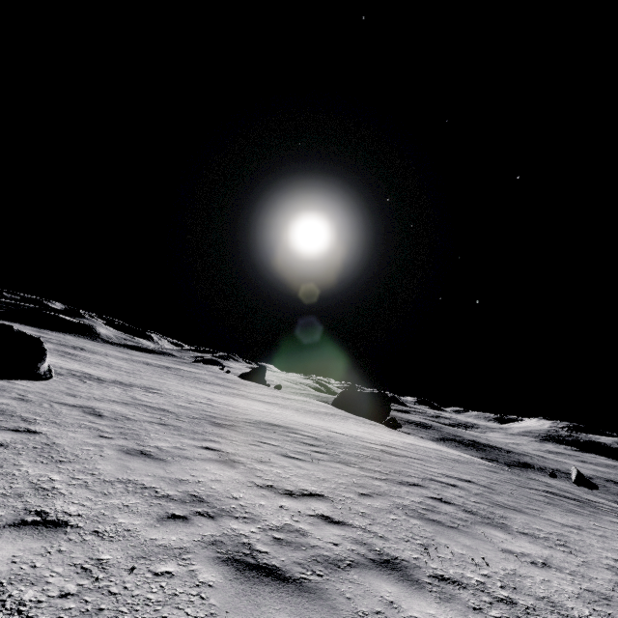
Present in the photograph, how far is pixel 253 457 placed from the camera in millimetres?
7883

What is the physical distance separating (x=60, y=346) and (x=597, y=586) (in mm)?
67340

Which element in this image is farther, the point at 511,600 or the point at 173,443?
the point at 173,443

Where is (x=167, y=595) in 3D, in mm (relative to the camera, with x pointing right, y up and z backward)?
(-1187, -2403, -2594)

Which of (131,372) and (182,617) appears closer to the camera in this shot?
(182,617)

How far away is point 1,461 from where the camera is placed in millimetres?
4523

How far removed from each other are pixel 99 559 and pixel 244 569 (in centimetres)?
136

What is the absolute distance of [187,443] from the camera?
25.9 feet

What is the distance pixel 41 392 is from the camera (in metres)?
11.2

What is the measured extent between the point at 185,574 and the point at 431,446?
2664 centimetres

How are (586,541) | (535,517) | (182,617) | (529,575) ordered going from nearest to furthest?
1. (182,617)
2. (529,575)
3. (586,541)
4. (535,517)

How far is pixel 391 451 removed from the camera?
14.8 m

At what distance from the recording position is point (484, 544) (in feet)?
17.3

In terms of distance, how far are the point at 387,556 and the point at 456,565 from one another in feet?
3.40

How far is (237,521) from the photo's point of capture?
414 centimetres

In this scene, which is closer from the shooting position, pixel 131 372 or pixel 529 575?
pixel 529 575

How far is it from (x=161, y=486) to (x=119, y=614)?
270 cm

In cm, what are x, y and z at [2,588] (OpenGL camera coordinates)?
(-229, -209, -231)

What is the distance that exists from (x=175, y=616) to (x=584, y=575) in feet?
20.7

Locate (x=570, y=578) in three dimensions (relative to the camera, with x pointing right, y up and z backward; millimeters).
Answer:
(3933, -4064, -4652)

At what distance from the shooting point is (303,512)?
4.94 m

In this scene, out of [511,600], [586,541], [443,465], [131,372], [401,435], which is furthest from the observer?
[131,372]

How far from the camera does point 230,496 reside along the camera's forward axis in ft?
16.2
